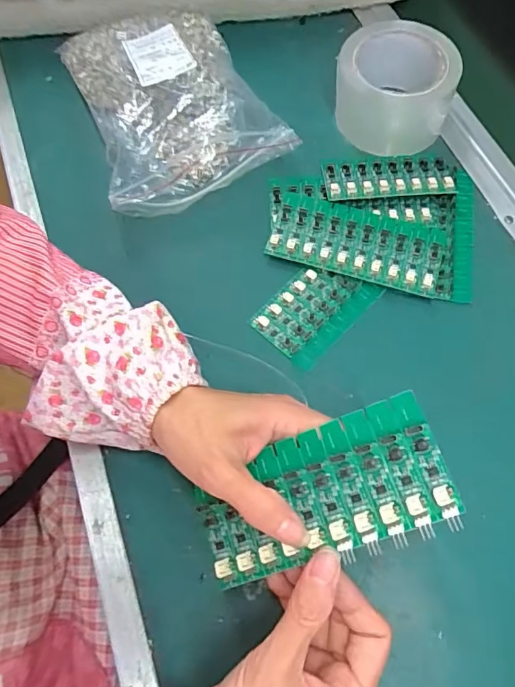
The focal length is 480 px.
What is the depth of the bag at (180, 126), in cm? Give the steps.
Edge pixels: (120, 20), (184, 210)
Physical size ≈ 18.1 cm
Apparent size = √((184 - 120)² + (210 - 20)²) = 200 px
Distance = focal length × physical size / apparent size = 480 × 18.1 / 200 = 43.4 cm
